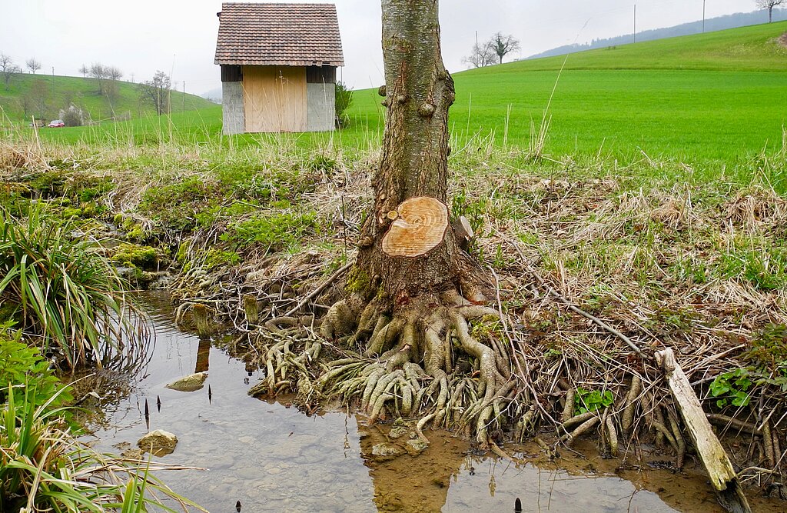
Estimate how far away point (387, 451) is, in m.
3.88
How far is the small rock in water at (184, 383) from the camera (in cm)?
490.6
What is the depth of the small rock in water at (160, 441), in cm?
393.0
